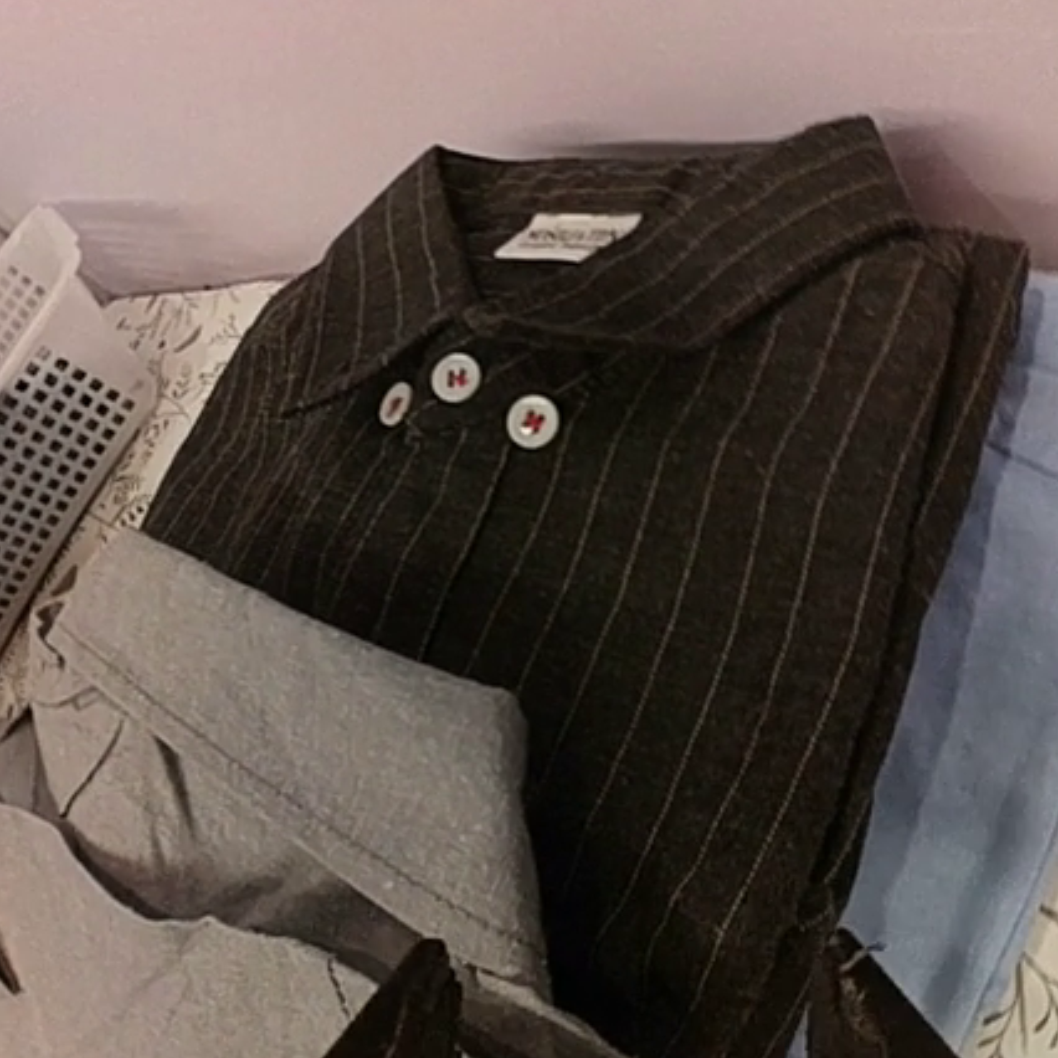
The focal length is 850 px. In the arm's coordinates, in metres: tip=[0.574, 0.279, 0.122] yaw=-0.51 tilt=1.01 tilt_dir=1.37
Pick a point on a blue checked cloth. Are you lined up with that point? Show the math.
Blue checked cloth: pixel (977, 786)
Spot straight below the gripper: (723, 966)
Gap right in the image ≈ 0.040 m
Gap up in the image ≈ 0.029 m
Image right, in the arm's axes = (cos(yaw), sin(yaw)) = (cos(-0.51), sin(-0.51)) = (0.873, -0.488)
Image up, in the arm's axes = (-sin(yaw), cos(yaw)) = (0.488, 0.873)
Move = gap right * image right + gap up * image up = 0.040 * (0.873, -0.488) + 0.029 * (0.488, 0.873) = (0.049, 0.006) m
New position = tip + move = (0.574, 0.279) + (0.049, 0.006) = (0.623, 0.285) m
Distance to move = sqrt(0.049^2 + 0.006^2) = 0.049 m
Lined up (within 0.02 m)? 0.049 >= 0.02, so no
